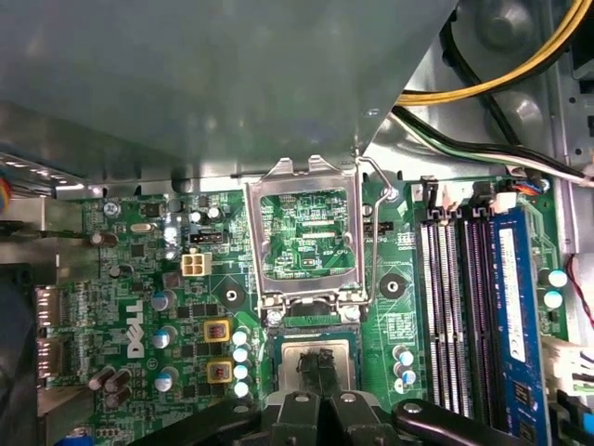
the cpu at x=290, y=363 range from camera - 6.5 inches
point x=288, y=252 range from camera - 6.8 inches
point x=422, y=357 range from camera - 6.7 inches
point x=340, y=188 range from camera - 6.0 inches
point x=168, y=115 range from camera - 4.1 inches
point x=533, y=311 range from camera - 5.4 inches
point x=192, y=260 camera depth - 6.4 inches
